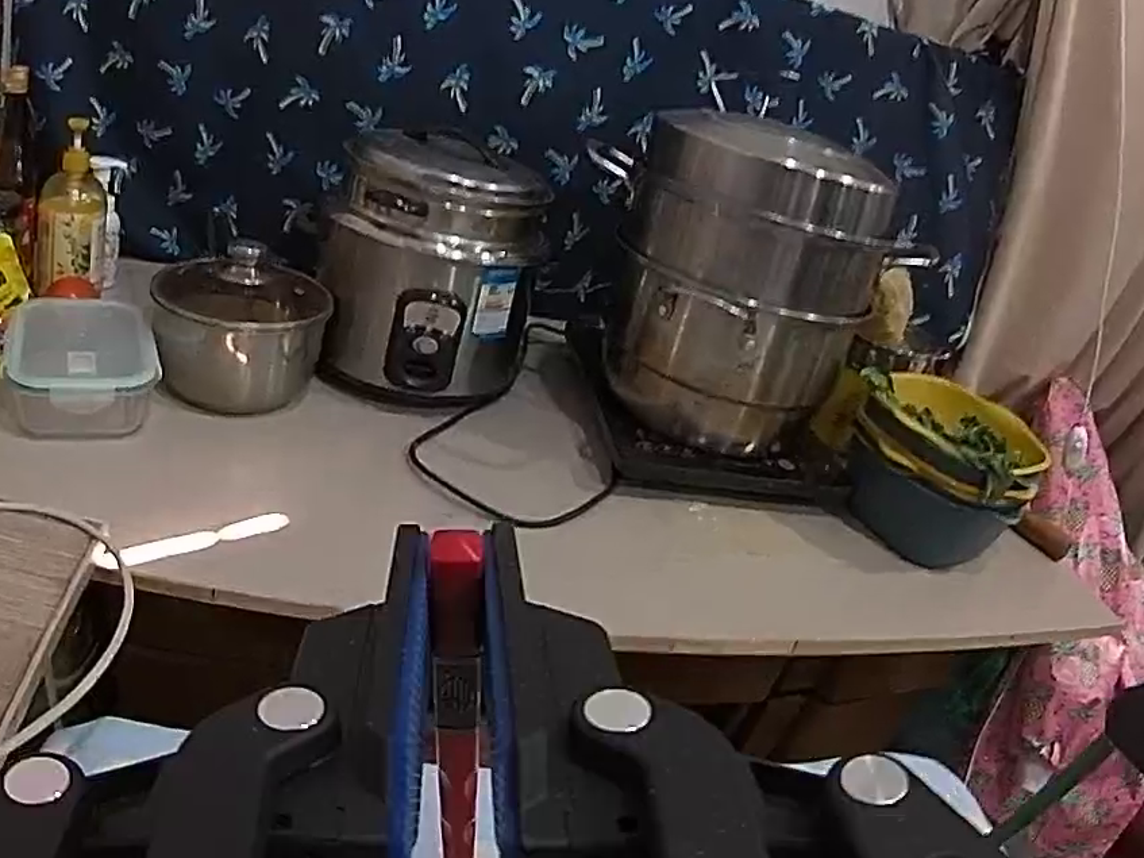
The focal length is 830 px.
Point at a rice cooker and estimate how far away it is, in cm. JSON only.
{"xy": [434, 231], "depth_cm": 81.8}
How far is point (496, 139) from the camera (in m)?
1.06
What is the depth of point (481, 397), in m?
0.91
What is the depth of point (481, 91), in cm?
102.8
